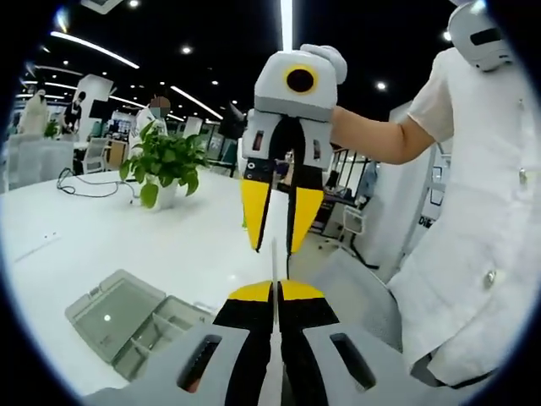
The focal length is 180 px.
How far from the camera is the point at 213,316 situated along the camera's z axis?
0.205 metres

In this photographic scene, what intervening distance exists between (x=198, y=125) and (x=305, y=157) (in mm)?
5717

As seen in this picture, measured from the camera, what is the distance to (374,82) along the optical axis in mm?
2181

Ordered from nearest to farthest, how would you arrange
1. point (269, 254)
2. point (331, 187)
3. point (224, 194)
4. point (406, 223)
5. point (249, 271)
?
point (249, 271)
point (269, 254)
point (224, 194)
point (406, 223)
point (331, 187)

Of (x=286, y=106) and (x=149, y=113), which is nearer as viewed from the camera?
(x=286, y=106)

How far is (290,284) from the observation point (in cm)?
9.9

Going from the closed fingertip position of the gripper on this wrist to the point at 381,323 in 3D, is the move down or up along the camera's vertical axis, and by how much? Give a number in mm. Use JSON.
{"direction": "down", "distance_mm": 96}

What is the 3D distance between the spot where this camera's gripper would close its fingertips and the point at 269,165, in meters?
0.090

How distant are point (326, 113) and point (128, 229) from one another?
53.6cm

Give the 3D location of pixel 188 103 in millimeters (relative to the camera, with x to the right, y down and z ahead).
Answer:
(-2595, -2989, 4374)

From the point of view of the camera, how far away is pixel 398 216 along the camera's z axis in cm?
181.9

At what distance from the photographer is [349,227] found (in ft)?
7.712

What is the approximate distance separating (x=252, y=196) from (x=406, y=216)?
221.3 cm

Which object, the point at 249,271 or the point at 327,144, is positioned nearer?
the point at 327,144

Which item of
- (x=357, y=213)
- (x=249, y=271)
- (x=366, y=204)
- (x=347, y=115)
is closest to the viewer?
(x=347, y=115)

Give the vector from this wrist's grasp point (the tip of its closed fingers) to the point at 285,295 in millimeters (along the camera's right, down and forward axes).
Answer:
(2, -9, -30)

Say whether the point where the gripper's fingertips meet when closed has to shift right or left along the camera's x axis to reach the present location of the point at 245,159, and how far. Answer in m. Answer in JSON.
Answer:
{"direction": "left", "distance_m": 0.027}

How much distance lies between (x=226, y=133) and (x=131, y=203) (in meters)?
1.550

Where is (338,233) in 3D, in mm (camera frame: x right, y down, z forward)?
(1124, 543, 2946)

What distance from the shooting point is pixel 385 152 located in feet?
0.926

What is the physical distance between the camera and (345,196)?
3048mm

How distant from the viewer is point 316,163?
0.143m

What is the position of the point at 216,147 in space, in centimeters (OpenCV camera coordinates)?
(-158.3, -149.8, 458.2)

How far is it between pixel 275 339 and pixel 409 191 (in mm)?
2241

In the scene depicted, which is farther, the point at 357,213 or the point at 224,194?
the point at 357,213

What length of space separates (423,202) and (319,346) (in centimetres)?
154.7

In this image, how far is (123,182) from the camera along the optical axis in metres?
0.690
